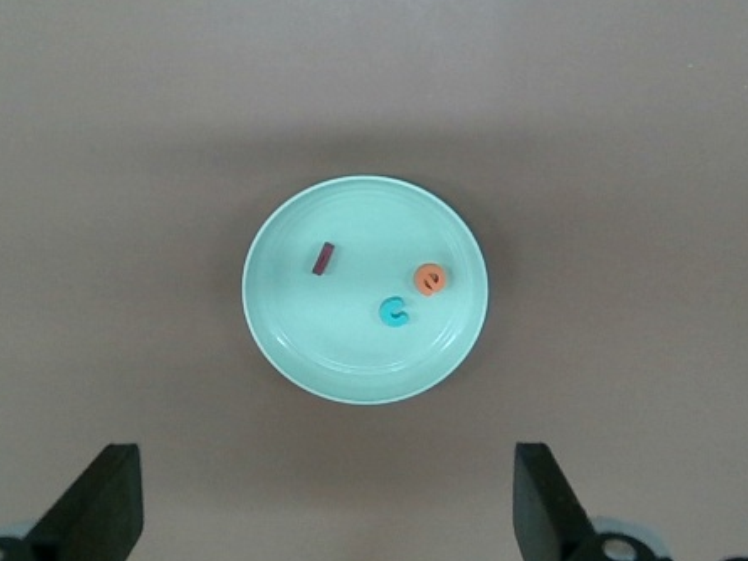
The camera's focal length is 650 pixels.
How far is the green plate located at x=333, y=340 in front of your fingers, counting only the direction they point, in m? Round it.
0.39
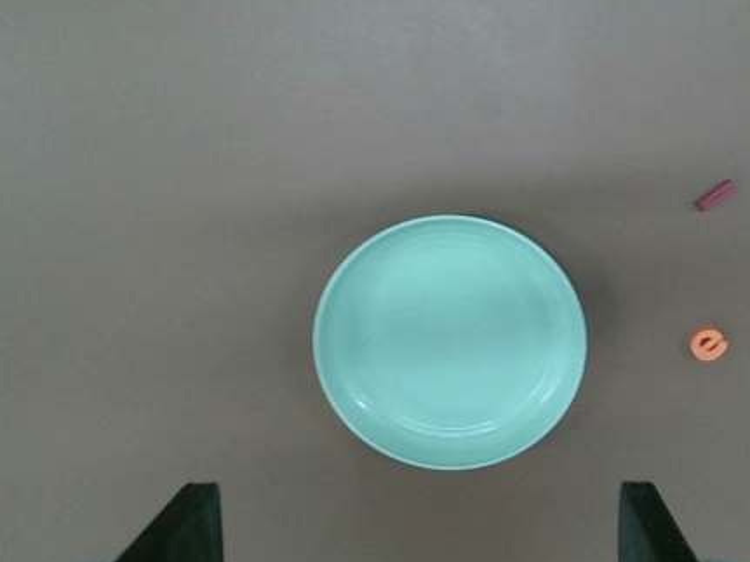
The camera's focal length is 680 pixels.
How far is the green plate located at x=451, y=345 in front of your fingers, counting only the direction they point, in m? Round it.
0.35
